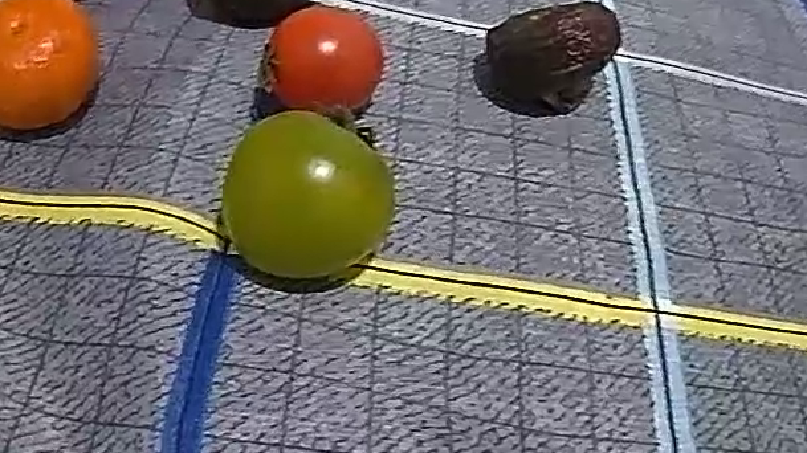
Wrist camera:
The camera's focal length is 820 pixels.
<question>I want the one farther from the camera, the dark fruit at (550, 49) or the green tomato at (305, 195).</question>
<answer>dark fruit</answer>
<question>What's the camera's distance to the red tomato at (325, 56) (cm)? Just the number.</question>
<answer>20.8</answer>
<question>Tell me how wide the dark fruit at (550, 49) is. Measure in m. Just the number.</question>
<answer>0.040</answer>
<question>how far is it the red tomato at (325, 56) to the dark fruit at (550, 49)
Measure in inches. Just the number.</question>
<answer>2.5</answer>
